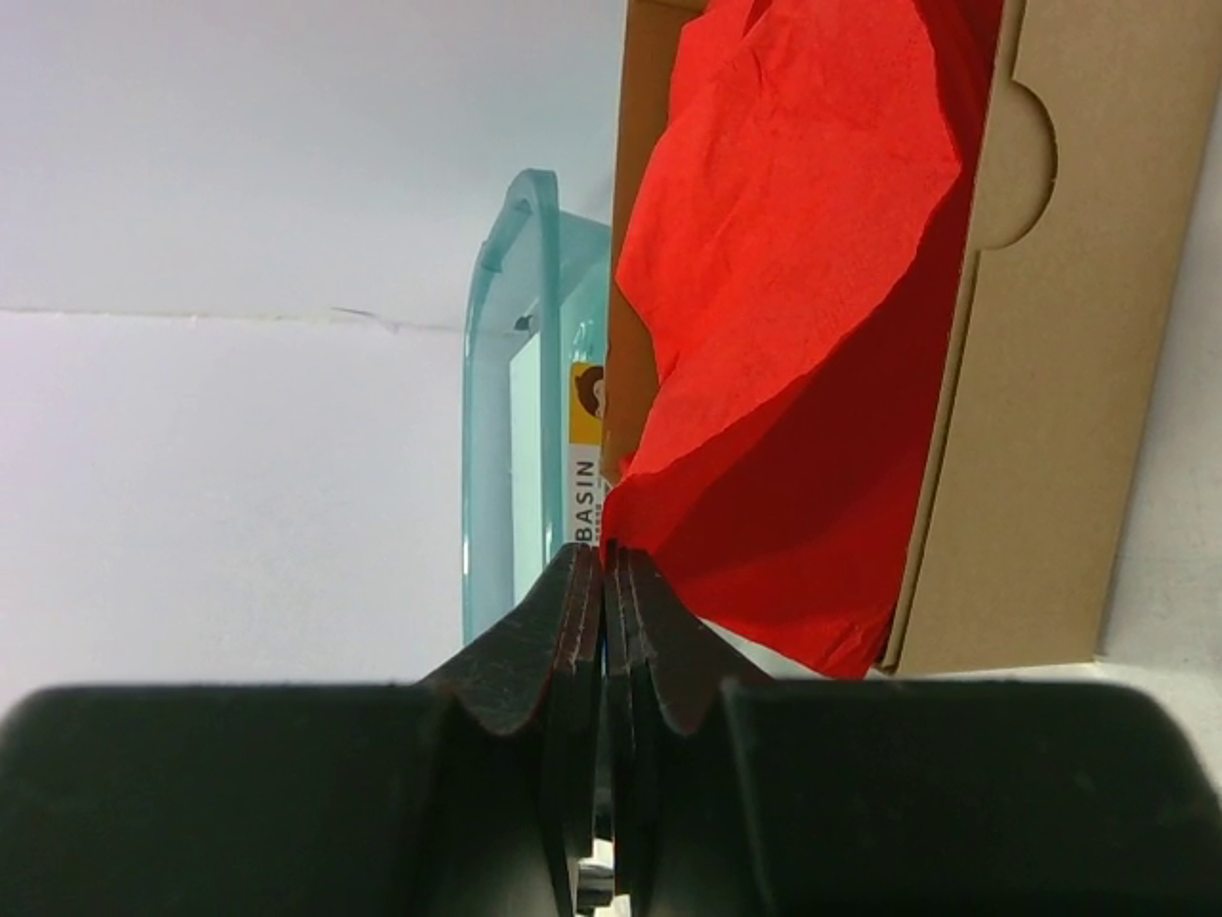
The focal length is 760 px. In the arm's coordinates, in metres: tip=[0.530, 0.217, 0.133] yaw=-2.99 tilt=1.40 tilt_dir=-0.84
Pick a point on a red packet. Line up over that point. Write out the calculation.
Red packet: pixel (791, 258)
Going straight down, the gripper lands at: (911, 549)
Offset right in the picture ≈ -0.047 m
Offset up in the picture ≈ 0.085 m
Picture right, in the arm's axes = (cos(yaw), sin(yaw)) = (cos(-2.99), sin(-2.99)) = (-0.989, -0.151)
Picture up, in the arm's axes = (-sin(yaw), cos(yaw)) = (0.151, -0.989)
Move = offset right × picture right + offset up × picture up = -0.047 × (-0.989, -0.151) + 0.085 × (0.151, -0.989) = (0.059, -0.077) m
Goal = tip + move = (0.530, 0.217) + (0.059, -0.077) = (0.589, 0.140) m
Distance to move = √(0.059² + (-0.077)²) = 0.097 m
Lined up before moving (within 0.02 m)? 0.097 ≥ 0.02, so no
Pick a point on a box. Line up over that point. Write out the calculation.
Box: pixel (1104, 85)
Going straight down, the gripper lands at: (911, 549)
Offset right in the picture ≈ 0.045 m
Offset up in the picture ≈ 0.089 m
Picture right, in the arm's axes = (cos(yaw), sin(yaw)) = (cos(-2.99), sin(-2.99)) = (-0.989, -0.151)
Picture up, in the arm's axes = (-sin(yaw), cos(yaw)) = (0.151, -0.989)
Move = offset right × picture right + offset up × picture up = 0.045 × (-0.989, -0.151) + 0.089 × (0.151, -0.989) = (-0.031, -0.095) m
Goal = tip + move = (0.530, 0.217) + (-0.031, -0.095) = (0.499, 0.122) m
Distance to move = √((-0.031)² + (-0.095)²) = 0.100 m
Lined up before moving (within 0.02 m)? 0.100 ≥ 0.02, so no
